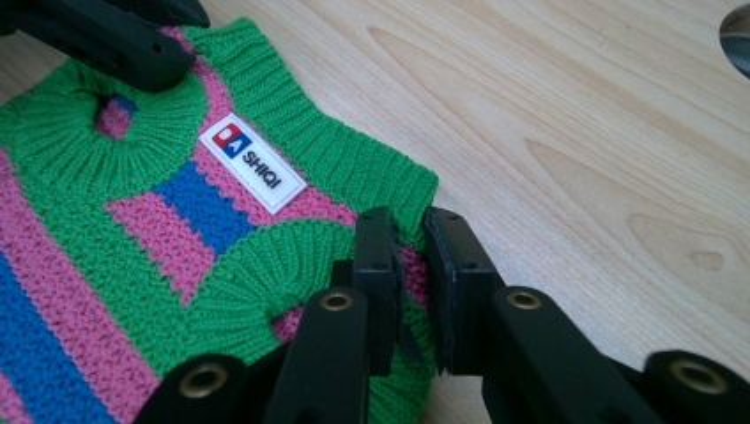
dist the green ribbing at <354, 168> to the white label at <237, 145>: 35 millimeters
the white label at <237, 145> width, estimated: 14 millimeters
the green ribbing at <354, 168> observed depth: 104 millimeters
